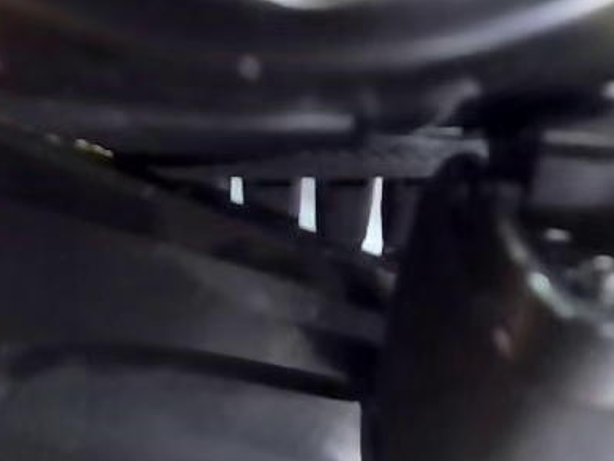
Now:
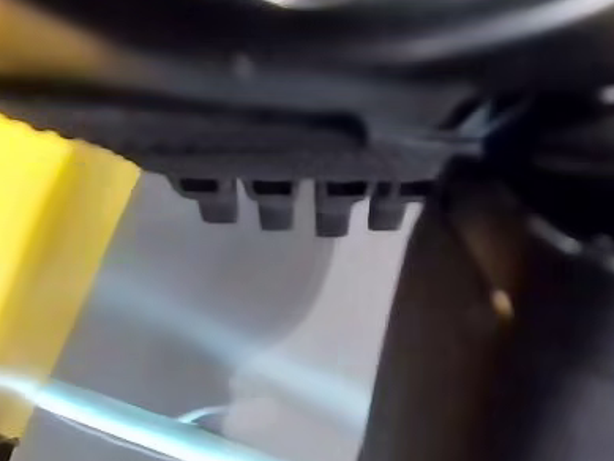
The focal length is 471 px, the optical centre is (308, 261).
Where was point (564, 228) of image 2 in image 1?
on the gripper
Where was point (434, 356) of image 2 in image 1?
on the gripper
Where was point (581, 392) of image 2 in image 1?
moved
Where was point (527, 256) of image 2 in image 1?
moved
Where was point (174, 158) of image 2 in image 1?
on the gripper
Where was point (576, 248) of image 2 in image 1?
on the gripper
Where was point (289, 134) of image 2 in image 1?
on the gripper
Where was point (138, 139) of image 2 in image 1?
on the gripper
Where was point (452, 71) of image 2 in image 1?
on the gripper
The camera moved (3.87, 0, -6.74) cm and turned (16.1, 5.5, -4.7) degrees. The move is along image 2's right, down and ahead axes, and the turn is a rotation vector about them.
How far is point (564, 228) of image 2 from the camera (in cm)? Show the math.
Same point in image 1: it moves with the camera, so can't triangulate
Depth ≈ 5.0 cm
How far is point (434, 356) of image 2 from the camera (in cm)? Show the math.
Same point in image 1: it moves with the camera, so can't triangulate
Depth ≈ 6.3 cm
